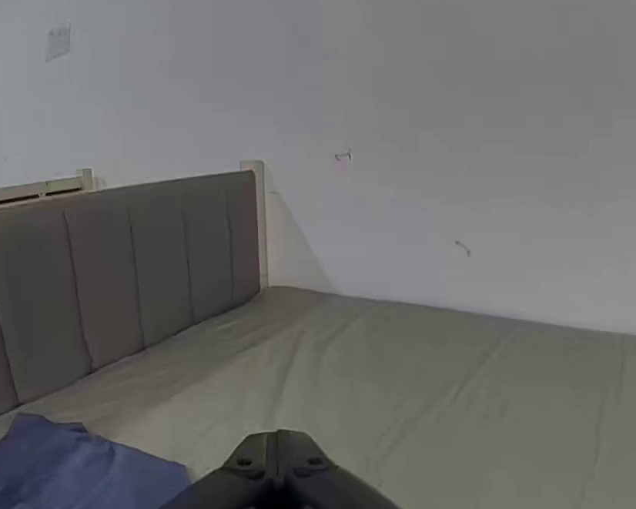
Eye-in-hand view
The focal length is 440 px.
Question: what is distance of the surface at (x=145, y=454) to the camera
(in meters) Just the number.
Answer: 0.54

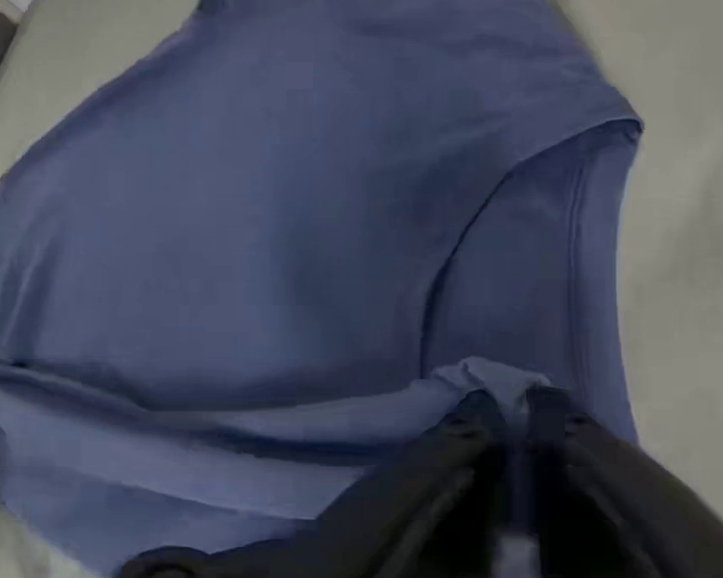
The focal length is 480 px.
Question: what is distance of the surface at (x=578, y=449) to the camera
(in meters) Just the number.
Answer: 0.08

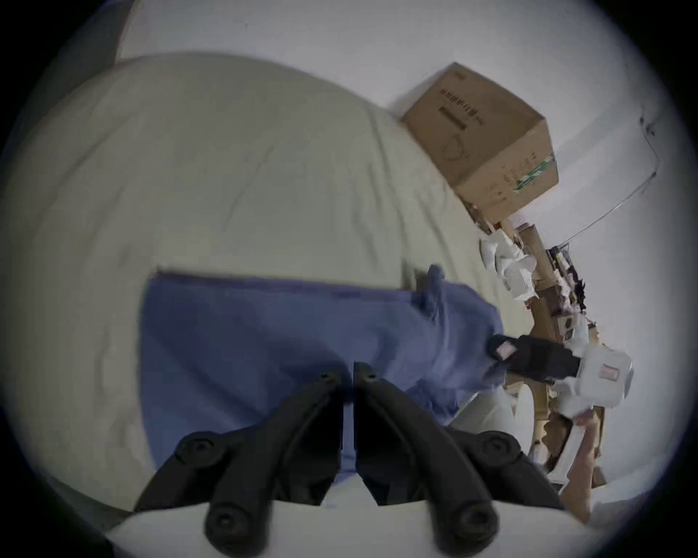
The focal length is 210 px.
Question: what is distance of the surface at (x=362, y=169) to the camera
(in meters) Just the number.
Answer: 0.29

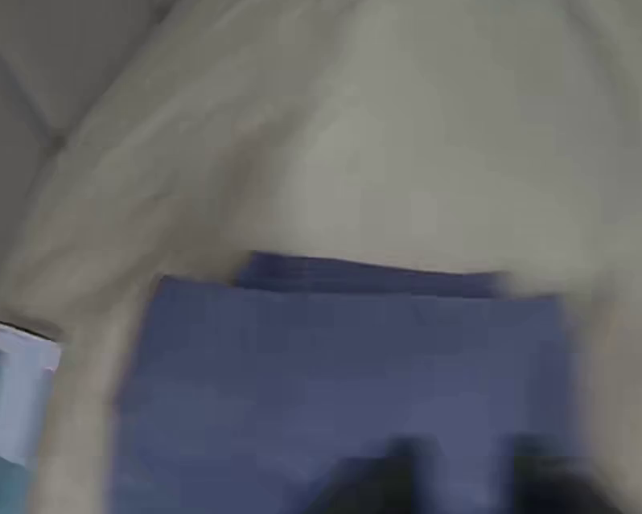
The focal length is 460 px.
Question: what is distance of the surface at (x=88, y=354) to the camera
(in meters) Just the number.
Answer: 0.25

